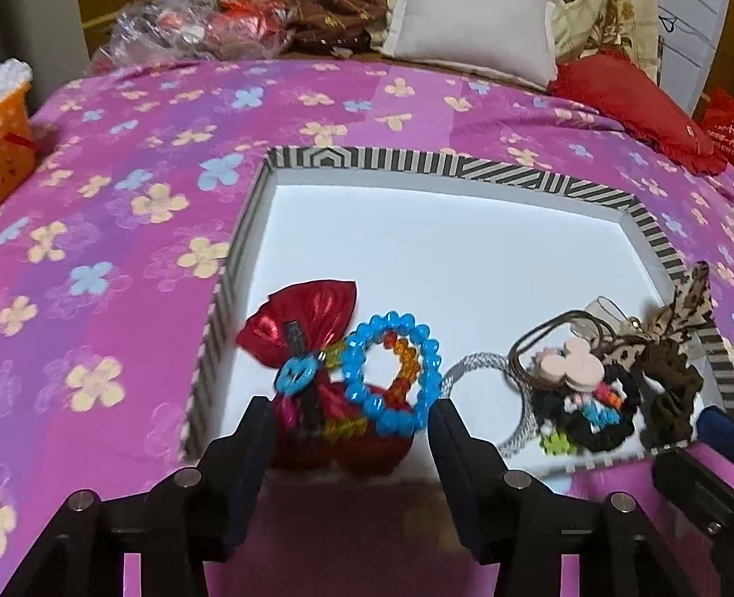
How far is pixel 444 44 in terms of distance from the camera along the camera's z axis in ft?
2.17

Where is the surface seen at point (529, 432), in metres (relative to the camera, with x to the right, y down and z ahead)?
(0.084, 0.067, 0.171)

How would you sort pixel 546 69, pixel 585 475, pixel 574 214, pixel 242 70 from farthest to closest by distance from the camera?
pixel 546 69
pixel 242 70
pixel 574 214
pixel 585 475

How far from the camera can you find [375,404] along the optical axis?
0.15 meters

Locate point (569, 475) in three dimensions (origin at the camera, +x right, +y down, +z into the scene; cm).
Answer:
(10.6, 8.9, 15.8)

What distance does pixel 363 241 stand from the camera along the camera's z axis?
0.812 ft

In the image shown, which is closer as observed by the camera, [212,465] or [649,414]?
[212,465]

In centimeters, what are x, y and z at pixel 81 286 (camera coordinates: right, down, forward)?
(-20.2, -1.2, 21.1)

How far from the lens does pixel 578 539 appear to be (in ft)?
0.20

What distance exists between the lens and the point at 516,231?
0.886ft

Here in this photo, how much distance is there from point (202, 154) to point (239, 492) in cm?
33.3

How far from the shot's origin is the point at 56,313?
0.19 m

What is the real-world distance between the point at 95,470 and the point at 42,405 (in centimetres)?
6.2

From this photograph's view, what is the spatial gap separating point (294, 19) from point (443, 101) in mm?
484

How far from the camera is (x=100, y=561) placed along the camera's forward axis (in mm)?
47

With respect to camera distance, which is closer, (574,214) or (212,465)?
(212,465)

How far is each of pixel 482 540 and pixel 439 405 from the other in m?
0.05

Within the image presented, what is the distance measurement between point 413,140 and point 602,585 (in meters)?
0.35

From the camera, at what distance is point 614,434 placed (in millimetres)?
156

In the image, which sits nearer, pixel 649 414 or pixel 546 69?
pixel 649 414

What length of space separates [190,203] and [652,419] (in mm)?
360

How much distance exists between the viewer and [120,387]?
0.555ft

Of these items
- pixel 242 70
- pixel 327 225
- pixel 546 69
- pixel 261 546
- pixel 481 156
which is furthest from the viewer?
pixel 546 69
